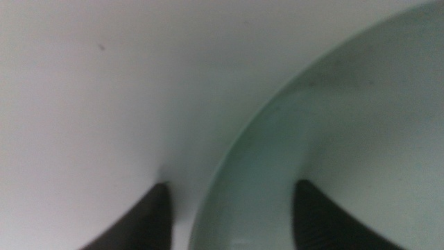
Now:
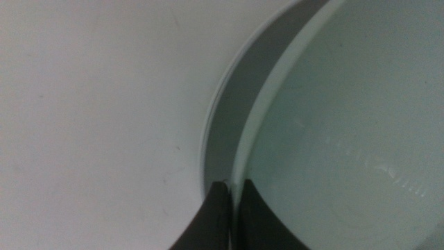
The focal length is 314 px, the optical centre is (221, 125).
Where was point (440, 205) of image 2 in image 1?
out of view
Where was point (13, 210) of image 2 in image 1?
out of view
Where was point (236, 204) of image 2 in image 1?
on the gripper
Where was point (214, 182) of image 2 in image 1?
on the gripper
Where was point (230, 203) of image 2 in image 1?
on the gripper
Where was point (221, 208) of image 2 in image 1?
on the gripper
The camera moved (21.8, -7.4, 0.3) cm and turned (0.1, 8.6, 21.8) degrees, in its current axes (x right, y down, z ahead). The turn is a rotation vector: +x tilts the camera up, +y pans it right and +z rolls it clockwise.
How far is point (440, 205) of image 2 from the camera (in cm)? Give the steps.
In image 1: out of view, so can't triangulate
Depth ≈ 14.5 cm
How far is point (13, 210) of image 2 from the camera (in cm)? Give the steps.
In image 1: out of view, so can't triangulate
Depth ≈ 15.5 cm
